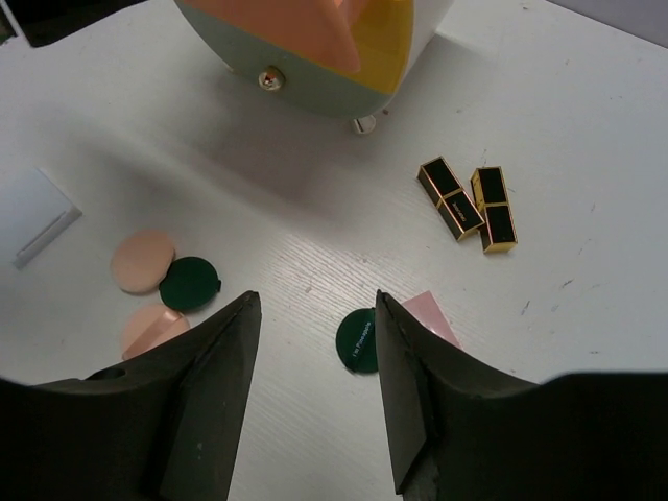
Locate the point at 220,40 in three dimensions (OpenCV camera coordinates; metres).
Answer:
(-0.101, -0.192, 0.360)

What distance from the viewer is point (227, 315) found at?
11.8 cm

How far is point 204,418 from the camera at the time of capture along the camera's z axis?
0.085 metres

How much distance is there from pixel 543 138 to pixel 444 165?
114 millimetres

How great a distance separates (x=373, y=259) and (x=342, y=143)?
123mm

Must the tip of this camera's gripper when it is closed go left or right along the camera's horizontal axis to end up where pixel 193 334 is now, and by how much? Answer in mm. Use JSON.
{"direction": "left", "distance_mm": 29}

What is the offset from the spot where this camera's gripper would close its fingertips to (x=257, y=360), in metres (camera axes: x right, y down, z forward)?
(-0.058, 0.071, 0.193)

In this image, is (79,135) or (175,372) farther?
(79,135)

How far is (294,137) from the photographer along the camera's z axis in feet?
1.335

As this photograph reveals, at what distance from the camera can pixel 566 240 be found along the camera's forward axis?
1.197 ft

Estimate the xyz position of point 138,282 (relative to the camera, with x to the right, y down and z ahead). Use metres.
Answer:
(-0.172, 0.022, 0.356)

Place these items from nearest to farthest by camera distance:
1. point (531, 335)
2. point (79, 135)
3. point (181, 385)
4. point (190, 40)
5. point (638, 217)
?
1. point (181, 385)
2. point (531, 335)
3. point (638, 217)
4. point (79, 135)
5. point (190, 40)

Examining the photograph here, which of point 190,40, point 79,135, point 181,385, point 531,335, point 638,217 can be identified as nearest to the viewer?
point 181,385

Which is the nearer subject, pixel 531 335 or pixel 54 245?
pixel 531 335

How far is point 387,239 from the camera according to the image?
37.1 cm

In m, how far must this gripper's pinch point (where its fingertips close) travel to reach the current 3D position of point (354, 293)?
0.210

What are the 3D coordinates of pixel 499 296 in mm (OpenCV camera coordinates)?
(142, 35, 352)

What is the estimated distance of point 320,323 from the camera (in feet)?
1.150

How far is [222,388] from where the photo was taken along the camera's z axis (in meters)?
0.099

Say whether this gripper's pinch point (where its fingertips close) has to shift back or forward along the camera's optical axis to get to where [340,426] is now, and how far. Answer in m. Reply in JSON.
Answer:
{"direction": "forward", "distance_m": 0.175}

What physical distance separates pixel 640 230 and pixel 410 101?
24.5 cm

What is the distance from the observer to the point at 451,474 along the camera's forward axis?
0.064m

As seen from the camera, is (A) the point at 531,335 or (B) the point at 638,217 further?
(B) the point at 638,217

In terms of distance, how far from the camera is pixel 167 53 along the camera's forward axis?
445mm

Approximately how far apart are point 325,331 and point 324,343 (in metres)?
0.011

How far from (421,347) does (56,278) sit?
390 millimetres
